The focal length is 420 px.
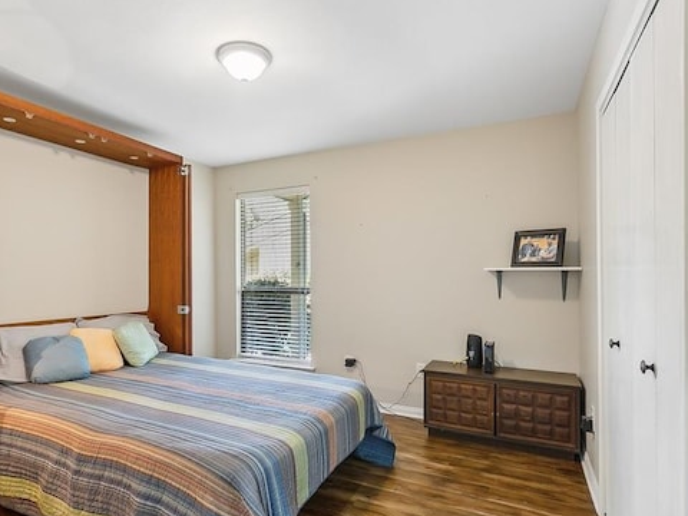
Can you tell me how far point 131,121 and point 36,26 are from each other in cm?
132

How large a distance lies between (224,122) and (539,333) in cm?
315

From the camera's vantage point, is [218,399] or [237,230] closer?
[218,399]

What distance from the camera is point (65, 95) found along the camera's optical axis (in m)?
2.88

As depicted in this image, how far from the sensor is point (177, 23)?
7.01ft

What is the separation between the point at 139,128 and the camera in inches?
141

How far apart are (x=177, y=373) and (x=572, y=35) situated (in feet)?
10.7

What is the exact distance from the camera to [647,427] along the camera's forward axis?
146 centimetres

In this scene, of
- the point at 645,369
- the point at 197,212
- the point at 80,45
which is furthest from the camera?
the point at 197,212

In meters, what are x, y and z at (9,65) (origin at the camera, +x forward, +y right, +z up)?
(2.45, -2.06, 1.18)

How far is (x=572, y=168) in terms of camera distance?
3.50 meters

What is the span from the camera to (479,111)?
3468mm

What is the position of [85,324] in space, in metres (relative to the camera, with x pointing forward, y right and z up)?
(3.29, -2.16, -0.56)

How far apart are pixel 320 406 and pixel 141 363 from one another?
66.7 inches

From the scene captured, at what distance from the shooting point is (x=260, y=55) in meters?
2.41

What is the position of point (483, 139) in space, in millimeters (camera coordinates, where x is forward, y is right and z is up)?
(3801, 1199, 1023)

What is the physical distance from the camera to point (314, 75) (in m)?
2.77

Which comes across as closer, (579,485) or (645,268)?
(645,268)

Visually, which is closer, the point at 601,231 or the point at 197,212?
the point at 601,231

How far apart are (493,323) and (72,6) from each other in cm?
358

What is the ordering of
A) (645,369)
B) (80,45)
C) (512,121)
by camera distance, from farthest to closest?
1. (512,121)
2. (80,45)
3. (645,369)

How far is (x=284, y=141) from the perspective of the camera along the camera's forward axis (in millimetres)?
4063

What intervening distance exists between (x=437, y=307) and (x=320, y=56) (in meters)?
2.35
